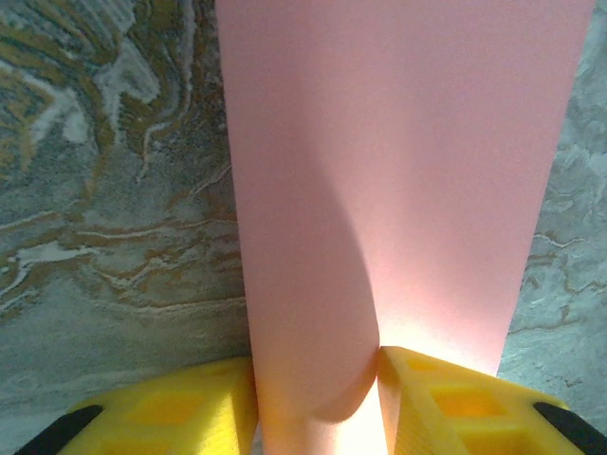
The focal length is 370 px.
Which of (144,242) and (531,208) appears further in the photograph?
(531,208)

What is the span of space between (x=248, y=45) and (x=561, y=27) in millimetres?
74

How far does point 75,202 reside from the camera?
0.200 ft

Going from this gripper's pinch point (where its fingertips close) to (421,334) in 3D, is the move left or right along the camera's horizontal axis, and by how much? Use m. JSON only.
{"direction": "right", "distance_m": 0.030}

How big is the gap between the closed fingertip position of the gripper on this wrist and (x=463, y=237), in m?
0.051

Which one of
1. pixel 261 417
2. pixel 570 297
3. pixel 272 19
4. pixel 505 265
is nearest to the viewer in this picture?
pixel 272 19

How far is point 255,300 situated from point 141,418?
0.095ft

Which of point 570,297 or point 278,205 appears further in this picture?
point 570,297

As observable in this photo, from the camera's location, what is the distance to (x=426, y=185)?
0.084 metres

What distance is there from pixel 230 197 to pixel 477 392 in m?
0.059

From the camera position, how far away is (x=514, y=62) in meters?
0.083

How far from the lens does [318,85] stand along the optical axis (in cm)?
6.7

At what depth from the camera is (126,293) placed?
0.070 metres

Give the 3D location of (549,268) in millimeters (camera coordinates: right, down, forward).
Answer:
(81, 14, 124)

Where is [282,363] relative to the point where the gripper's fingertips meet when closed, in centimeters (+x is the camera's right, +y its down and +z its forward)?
(-0.7, -0.5, -1.2)

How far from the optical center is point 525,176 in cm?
9.9

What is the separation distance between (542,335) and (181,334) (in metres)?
0.132

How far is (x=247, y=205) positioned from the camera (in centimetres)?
7.1

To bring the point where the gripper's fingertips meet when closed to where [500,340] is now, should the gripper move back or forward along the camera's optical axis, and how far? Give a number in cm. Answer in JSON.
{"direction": "forward", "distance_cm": 3.3}

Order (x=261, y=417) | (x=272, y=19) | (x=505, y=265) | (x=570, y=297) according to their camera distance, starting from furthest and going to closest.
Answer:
(x=570, y=297), (x=505, y=265), (x=261, y=417), (x=272, y=19)

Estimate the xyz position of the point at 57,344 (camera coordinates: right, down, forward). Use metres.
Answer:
(-0.047, 0.022, 0.069)

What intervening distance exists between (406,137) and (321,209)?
24 mm

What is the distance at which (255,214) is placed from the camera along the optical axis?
72 mm

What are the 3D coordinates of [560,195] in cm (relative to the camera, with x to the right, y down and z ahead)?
(7.6, -1.0, 11.0)

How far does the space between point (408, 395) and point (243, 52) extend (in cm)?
6.6

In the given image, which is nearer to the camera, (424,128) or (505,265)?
(424,128)

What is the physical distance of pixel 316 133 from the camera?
70 millimetres
